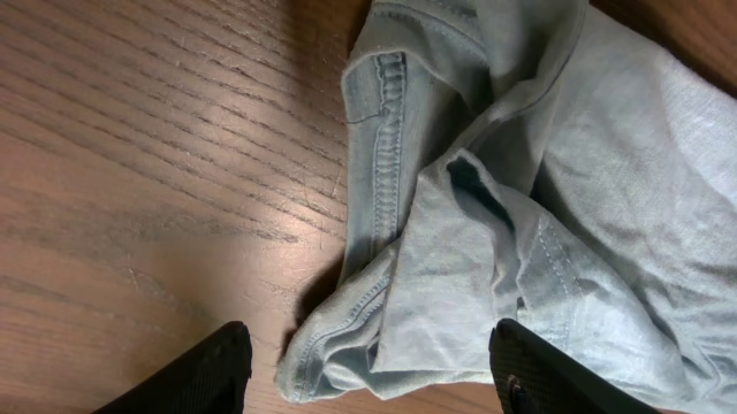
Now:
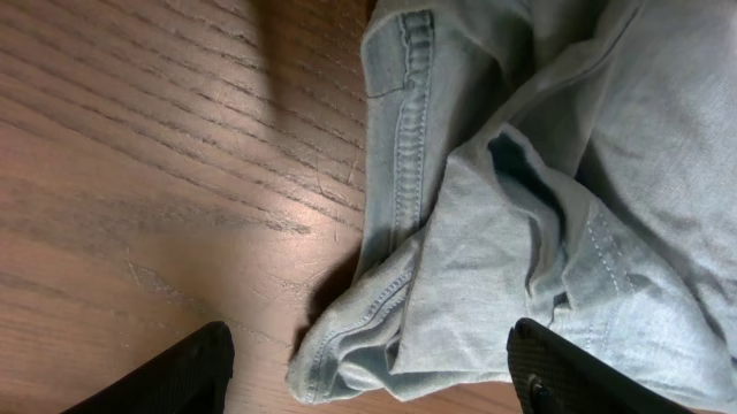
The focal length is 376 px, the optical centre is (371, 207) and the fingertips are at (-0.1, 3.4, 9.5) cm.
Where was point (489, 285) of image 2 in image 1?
[458, 289]
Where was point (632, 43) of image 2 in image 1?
[574, 79]
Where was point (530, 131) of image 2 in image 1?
[486, 154]
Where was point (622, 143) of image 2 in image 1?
[571, 163]
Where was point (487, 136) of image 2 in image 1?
[447, 159]
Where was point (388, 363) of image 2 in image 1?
[369, 363]
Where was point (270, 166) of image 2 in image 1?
[261, 181]
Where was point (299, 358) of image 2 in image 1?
[287, 358]
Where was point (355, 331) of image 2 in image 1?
[338, 333]
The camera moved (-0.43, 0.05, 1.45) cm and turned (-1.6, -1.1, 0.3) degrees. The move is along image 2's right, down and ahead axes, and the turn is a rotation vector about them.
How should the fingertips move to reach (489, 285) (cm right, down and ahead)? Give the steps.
In image 1: (458, 289)
Lens distortion: small
Corrected for the turn = (458, 289) rotated by (1.6, 1.1, -0.3) degrees = (466, 278)
Disparity in x = 466 - 489 = -23 px
Pixels from centre = 466 - 371 = 95 px
Depth = (focal length * move right - pixels from centre * move ahead) / disparity = (376 * (-0.43) - 95 * 1.45) / (-23) = (-161.68 - 137.75) / (-23) = -299.43 / (-23) = 13.0 cm
Right of the camera = (x - centre x) * depth / focal length = (489 - 371) * 13.0 / 376 = 4.1 cm
Down from the camera = (y - centre y) * depth / focal length = (285 - 207) * 13.0 / 376 = 2.7 cm
Offset = (right, down, depth) - fingertips = (4.1, 2.7, 13.0) - (-0.1, 3.4, 9.5) = (4.2, -0.7, 3.5) cm
Is that point where the fingertips would close? no
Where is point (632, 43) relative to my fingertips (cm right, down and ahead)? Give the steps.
In image 1: (574, 79)
Lens distortion: small
Corrected for the turn = (574, 79) rotated by (1.6, 1.1, -0.3) degrees = (585, 65)
Disparity in x = 585 - 632 = -47 px
Pixels from centre = 585 - 371 = 214 px
Depth = (focal length * move right - pixels from centre * move ahead) / disparity = (376 * (-0.43) - 214 * 1.45) / (-47) = (-161.68 - 310.3) / (-47) = -471.98 / (-47) = 10.0 cm
Right of the camera: about 7.1 cm
Down from the camera: about -4.5 cm
Offset = (right, down, depth) - fingertips = (7.1, -4.5, 10.0) - (-0.1, 3.4, 9.5) = (7.2, -7.9, 0.5) cm
Is that point where the fingertips would close? no
